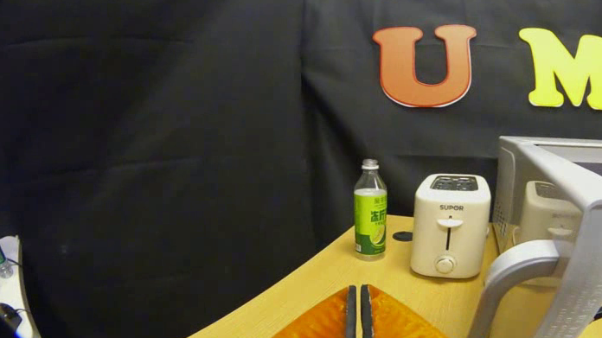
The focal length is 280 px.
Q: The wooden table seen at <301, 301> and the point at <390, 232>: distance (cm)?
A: That's roughly 32.0cm.
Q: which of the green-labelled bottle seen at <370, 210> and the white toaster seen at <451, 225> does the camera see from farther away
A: Looks like the green-labelled bottle.
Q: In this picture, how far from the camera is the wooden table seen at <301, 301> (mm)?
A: 361mm or so.
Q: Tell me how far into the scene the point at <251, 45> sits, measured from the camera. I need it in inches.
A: It's roughly 28.2in from the lens.
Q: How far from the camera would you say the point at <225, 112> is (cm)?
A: It's roughly 70.2cm from the lens.
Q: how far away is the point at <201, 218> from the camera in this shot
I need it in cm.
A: About 69.1cm from the camera.
